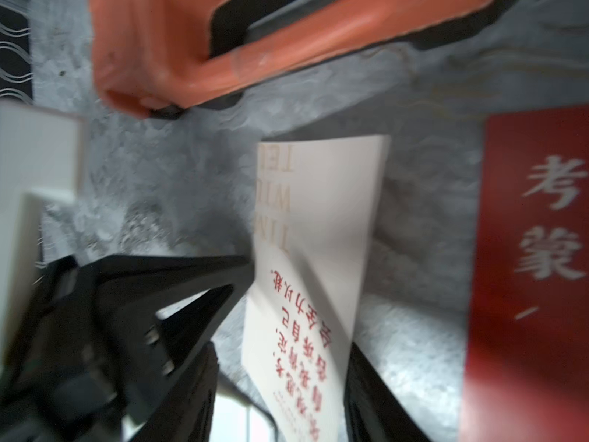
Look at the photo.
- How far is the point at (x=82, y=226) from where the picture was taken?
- 33.6 cm.
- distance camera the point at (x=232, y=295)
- 14.9 cm.
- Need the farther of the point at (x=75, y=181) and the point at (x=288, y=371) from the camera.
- The point at (x=288, y=371).
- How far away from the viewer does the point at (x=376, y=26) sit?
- 7.7 cm.
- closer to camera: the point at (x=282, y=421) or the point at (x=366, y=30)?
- The point at (x=366, y=30).
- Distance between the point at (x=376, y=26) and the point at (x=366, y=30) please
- 0.3 cm.
